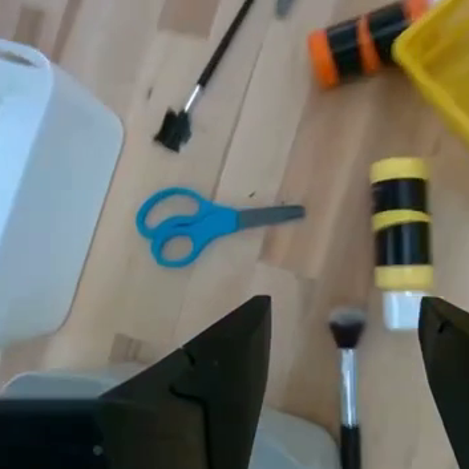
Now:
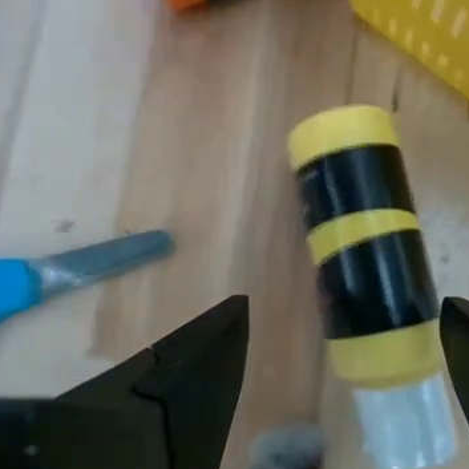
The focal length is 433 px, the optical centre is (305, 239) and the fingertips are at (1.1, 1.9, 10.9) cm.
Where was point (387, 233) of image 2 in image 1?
[410, 221]
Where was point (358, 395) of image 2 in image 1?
[384, 294]
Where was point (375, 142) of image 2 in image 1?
[413, 177]
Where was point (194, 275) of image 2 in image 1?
[313, 229]
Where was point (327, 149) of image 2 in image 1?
[388, 177]
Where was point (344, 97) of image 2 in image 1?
[408, 143]
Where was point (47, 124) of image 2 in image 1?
[248, 139]
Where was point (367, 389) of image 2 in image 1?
[388, 292]
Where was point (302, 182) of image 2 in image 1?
[373, 190]
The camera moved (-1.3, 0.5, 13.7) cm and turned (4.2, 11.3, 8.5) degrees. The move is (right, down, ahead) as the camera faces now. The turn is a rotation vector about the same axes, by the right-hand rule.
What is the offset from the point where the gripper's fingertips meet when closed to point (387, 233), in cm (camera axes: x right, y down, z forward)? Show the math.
In image 1: (410, 221)
Lens distortion: small
Corrected for the turn = (410, 221) rotated by (-4.2, -11.3, -8.5) degrees = (321, 244)
Disparity in x = 321 − 387 = -66 px
Pixels from centre = 321 − 305 = 16 px
Depth = (focal length × move right − pixels from centre × move ahead) / disparity = (433 × (-1.3) − 16 × 13.7) / (-66) = (-562.9 − 219.2) / (-66) = -782.1 / (-66) = 11.8 cm
Right of the camera = (x − centre x) × depth / focal length = (387 − 305) × 11.8 / 433 = 2.2 cm
Down from the camera = (y − centre y) × depth / focal length = (233 − 239) × 11.8 / 433 = -0.2 cm
Offset = (right, down, depth) − fingertips = (2.2, -0.2, 11.8) − (1.1, 1.9, 10.9) = (1.1, -2.1, 0.9) cm
If I closed now, would that point be between the fingertips? no
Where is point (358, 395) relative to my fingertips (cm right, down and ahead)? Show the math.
In image 1: (384, 294)
Lens distortion: small
Corrected for the turn = (384, 294) rotated by (-4.2, -11.3, -8.5) degrees = (308, 319)
Disparity in y = 319 − 395 = -76 px
Pixels from centre = 319 − 239 = 80 px
Depth = (focal length × move down − pixels from centre × move ahead) / disparity = (433 × 0.5 − 80 × 13.7) / (-76) = (216.5 − 1096) / (-76) = -879.5 / (-76) = 11.6 cm
Right of the camera = (x − centre x) × depth / focal length = (358 − 305) × 11.6 / 433 = 1.4 cm
Down from the camera = (y − centre y) × depth / focal length = (395 − 239) × 11.6 / 433 = 4.2 cm
Offset = (right, down, depth) − fingertips = (1.4, 4.2, 11.6) − (1.1, 1.9, 10.9) = (0.3, 2.3, 0.7) cm
If I closed now, would that point be between the fingertips? no
